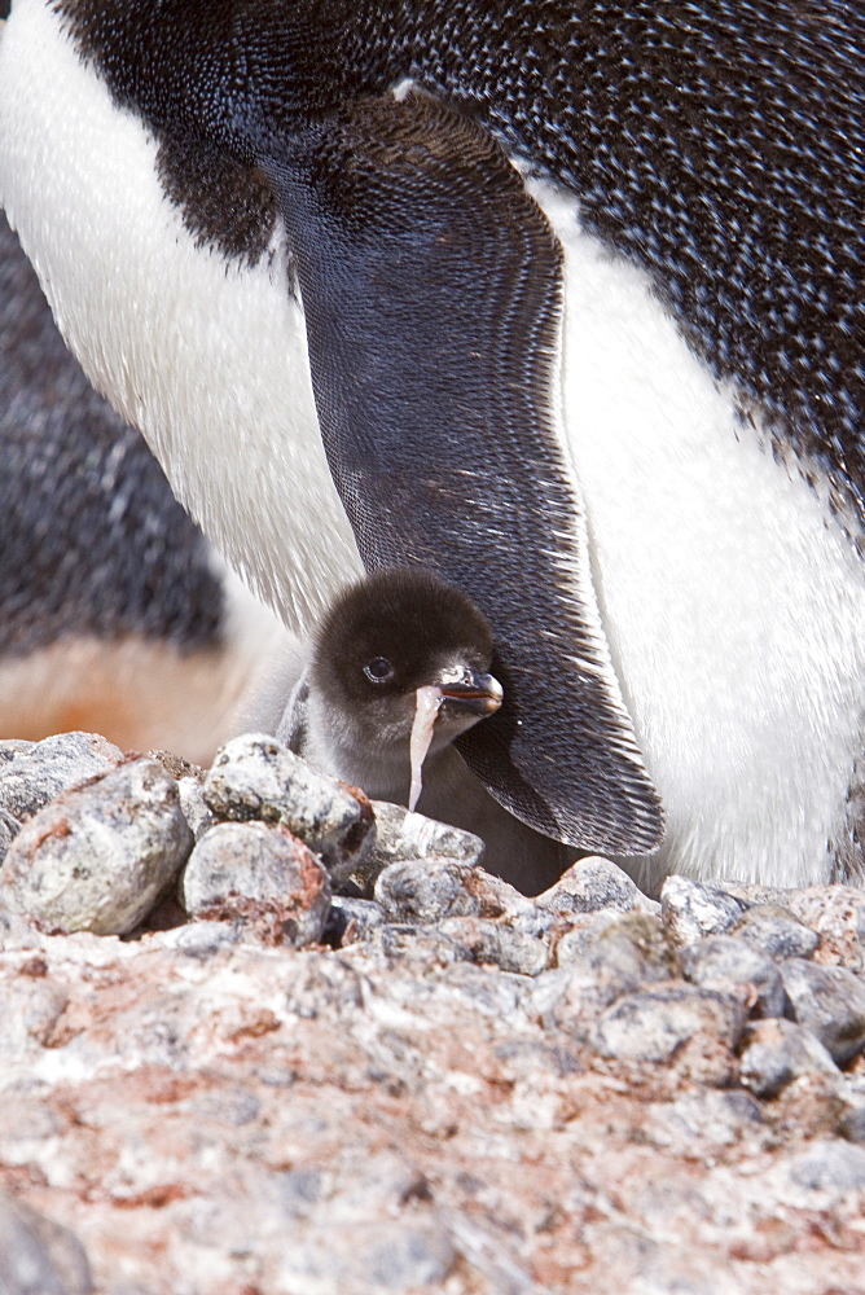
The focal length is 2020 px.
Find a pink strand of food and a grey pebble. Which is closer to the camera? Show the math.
Pink strand of food: pixel (422, 736), depth ≈ 55.6 cm
Grey pebble: pixel (456, 896), depth ≈ 46.2 cm
Compare the depths: 46.2 < 55.6
Answer: grey pebble
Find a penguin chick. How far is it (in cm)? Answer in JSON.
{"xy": [412, 712], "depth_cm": 56.8}
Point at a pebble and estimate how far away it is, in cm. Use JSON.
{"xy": [290, 799], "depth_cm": 46.1}
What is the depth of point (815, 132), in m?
0.562
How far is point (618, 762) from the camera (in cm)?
56.2
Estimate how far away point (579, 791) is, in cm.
56.3
